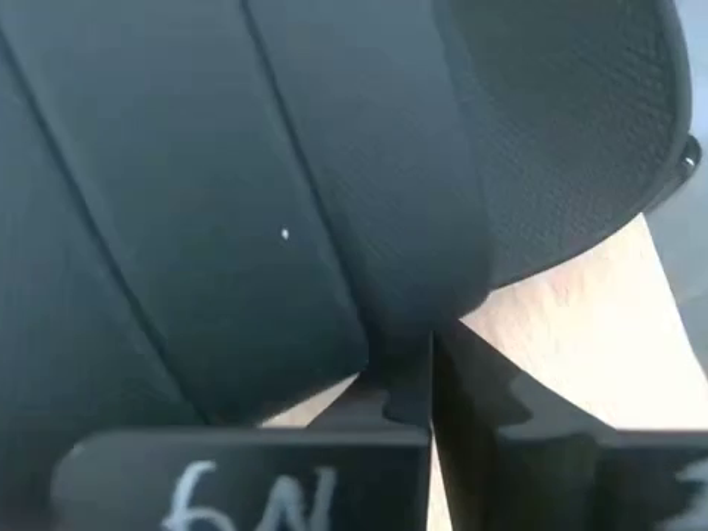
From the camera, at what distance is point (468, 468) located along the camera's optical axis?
71mm

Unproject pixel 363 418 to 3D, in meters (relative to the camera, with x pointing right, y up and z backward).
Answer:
(0.001, -0.019, -0.061)

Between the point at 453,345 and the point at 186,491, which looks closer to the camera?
the point at 186,491

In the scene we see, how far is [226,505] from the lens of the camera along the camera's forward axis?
3.7cm

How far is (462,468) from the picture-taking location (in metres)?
0.075

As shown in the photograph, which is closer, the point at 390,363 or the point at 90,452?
the point at 90,452

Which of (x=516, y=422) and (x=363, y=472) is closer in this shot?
(x=363, y=472)

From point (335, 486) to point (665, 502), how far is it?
2.5cm

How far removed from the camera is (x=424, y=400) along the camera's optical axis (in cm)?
6.6

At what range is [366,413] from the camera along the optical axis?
6.3 cm

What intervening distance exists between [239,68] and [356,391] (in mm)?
50

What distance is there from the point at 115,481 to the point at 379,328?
5.3cm

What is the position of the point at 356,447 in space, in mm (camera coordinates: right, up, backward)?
(0, -14, -36)

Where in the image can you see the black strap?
(278, 176)

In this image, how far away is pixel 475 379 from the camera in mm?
71

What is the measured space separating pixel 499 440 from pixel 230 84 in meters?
0.062

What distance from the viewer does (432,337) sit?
0.089 m

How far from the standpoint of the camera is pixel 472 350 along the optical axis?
0.081m
